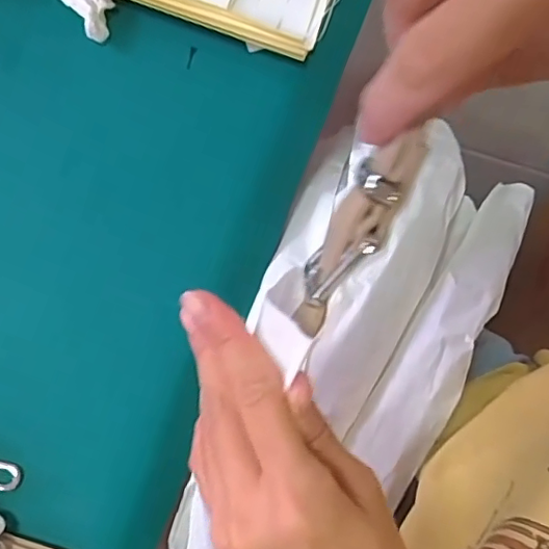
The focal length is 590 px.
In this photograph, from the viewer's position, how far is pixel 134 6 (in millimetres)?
485

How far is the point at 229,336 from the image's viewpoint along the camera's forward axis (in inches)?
7.94

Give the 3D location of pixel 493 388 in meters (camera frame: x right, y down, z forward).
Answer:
(0.169, 0.091, 0.471)

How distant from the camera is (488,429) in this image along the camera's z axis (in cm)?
40.1

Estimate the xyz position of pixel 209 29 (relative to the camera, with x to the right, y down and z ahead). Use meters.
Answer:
(-0.054, -0.195, 0.484)

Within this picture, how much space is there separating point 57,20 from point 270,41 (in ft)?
0.592

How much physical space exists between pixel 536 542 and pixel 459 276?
26.3 centimetres

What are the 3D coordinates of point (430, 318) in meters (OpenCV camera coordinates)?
(0.114, 0.034, 0.444)

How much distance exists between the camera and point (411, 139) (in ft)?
0.595

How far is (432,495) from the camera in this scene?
36.7cm

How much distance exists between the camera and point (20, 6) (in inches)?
19.45

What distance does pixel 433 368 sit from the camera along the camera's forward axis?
427mm

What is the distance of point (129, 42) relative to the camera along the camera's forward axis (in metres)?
0.492

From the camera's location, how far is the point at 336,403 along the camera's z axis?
0.405m

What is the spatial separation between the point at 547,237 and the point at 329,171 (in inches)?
16.70
